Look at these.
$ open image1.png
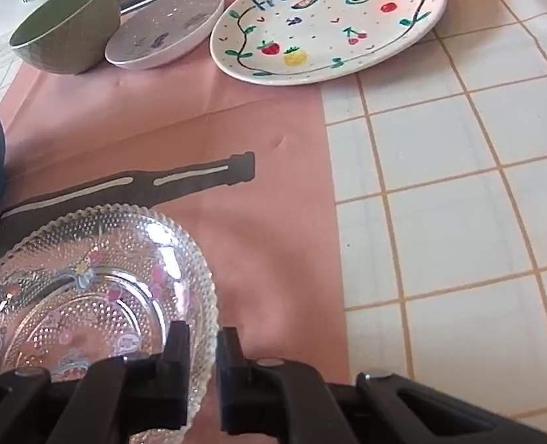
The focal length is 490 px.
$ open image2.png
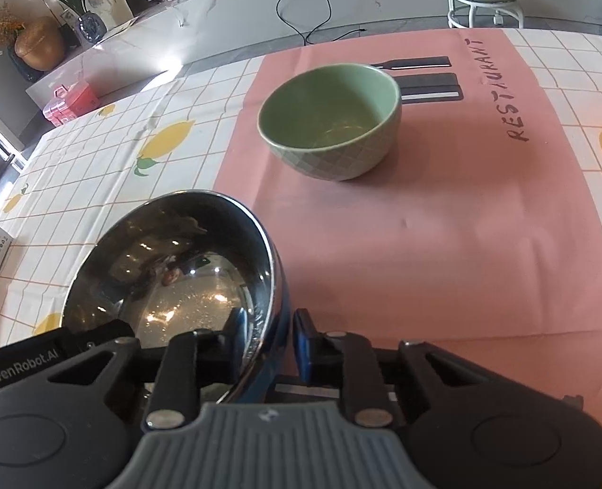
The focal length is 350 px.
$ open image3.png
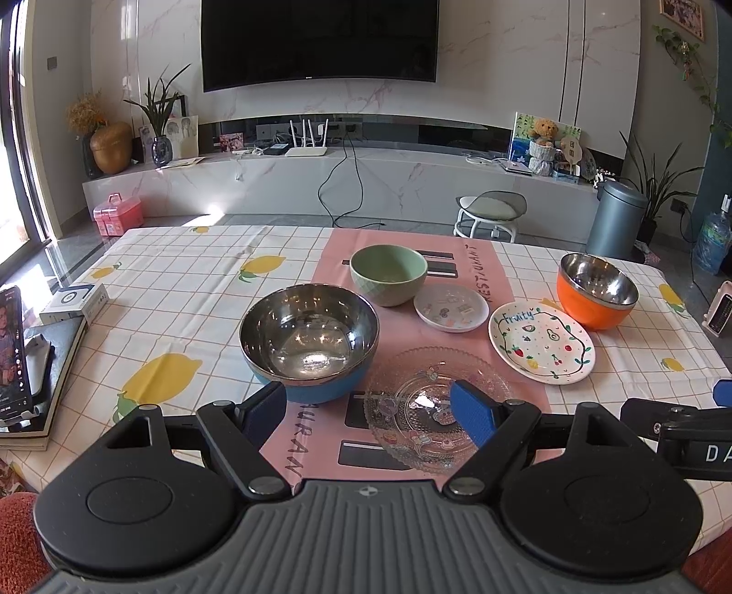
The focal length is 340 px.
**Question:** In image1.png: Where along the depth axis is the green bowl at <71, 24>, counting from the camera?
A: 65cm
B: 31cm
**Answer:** B

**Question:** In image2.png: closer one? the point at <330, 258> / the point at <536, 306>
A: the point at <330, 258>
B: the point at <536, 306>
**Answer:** B

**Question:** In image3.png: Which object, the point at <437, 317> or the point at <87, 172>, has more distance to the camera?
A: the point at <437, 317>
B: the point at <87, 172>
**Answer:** B

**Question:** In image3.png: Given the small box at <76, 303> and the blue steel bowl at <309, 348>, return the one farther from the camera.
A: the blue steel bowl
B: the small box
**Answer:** B

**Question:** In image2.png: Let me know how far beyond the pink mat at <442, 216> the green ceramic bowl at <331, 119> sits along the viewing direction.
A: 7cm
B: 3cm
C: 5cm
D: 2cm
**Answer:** C

